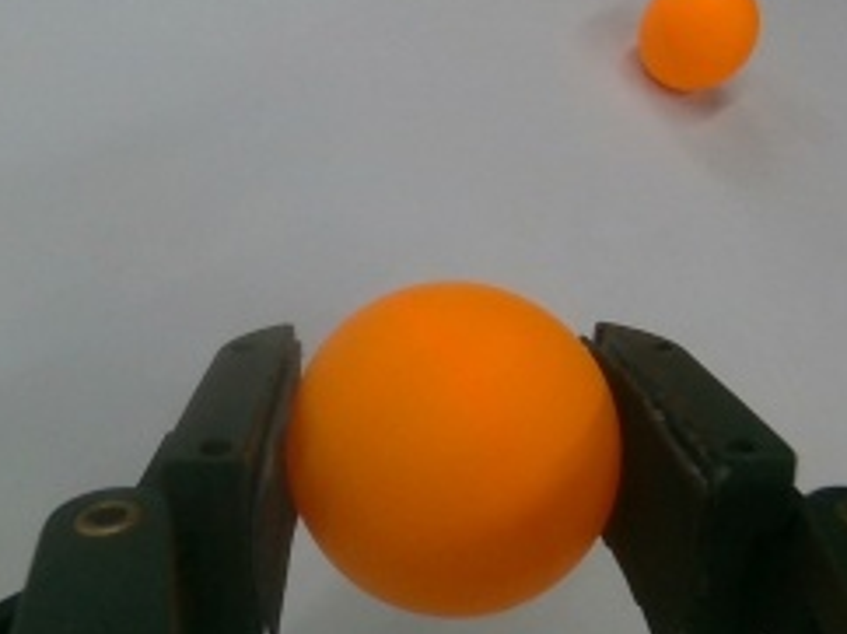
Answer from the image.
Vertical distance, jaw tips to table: 2.9 inches
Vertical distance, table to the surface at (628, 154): 0.0 inches
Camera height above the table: 6.7 inches
